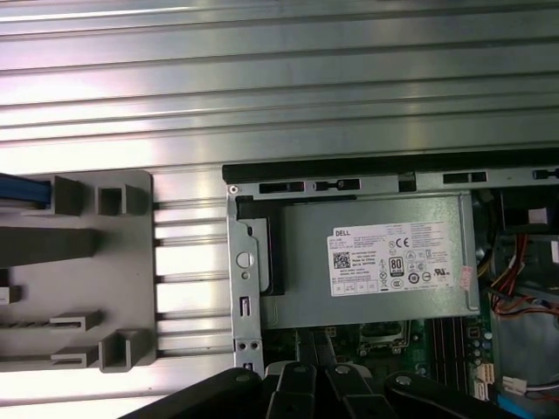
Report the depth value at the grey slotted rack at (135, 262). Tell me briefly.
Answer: Somewhere near 14.5 inches.
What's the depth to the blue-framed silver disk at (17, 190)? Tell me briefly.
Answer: It's 11.5 inches away.
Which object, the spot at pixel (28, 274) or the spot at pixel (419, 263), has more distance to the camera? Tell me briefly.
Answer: The spot at pixel (28, 274) is further.
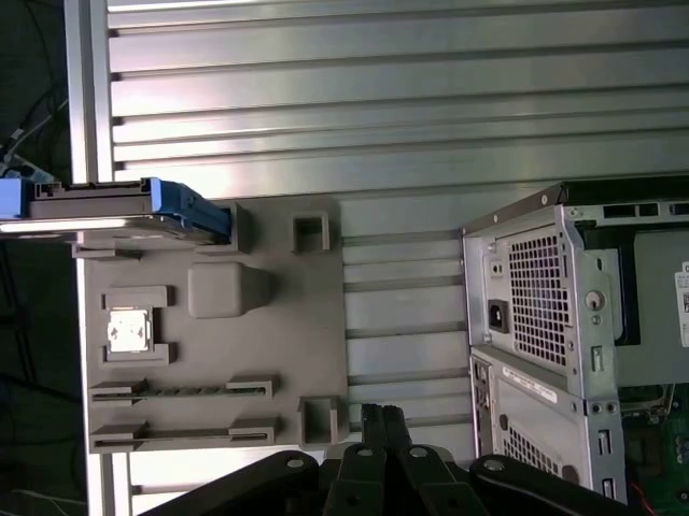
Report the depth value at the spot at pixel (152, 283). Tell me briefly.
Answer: Somewhere near 14.1 inches.
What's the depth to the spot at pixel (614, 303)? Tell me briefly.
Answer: It's 7.8 inches away.
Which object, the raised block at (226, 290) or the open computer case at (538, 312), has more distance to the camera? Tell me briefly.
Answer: The open computer case is further.
